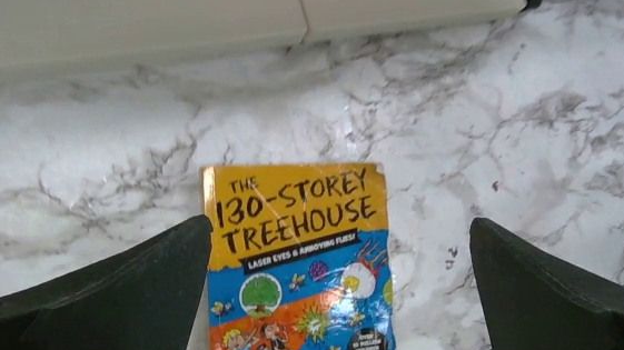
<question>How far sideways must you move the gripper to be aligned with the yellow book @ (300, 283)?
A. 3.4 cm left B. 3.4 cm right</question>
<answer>A</answer>
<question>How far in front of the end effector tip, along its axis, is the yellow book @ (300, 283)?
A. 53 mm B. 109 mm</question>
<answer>A</answer>
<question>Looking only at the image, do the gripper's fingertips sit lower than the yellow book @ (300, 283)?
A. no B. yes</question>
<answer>A</answer>
